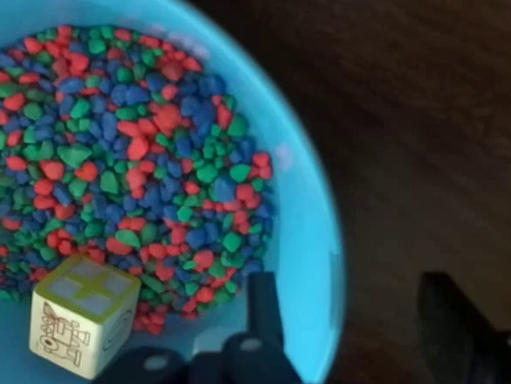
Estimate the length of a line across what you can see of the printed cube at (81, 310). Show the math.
Physical size ≈ 4.1 cm
Opposite edges: (58, 366), (102, 264)
Apparent size = √((102 − 58)² + (366 − 264)²) = 111 px
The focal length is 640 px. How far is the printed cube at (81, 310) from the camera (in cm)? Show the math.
Depth = focal length × physical size / apparent size = 640 × 4.1 / 111 = 23.6 cm
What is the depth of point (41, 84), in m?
0.215
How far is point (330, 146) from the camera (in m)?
0.220
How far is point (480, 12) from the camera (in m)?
0.191
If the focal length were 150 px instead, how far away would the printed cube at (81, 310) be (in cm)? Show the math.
Depth = focal length × physical size / apparent size = 150 × 4.1 / 111 = 5.5 cm
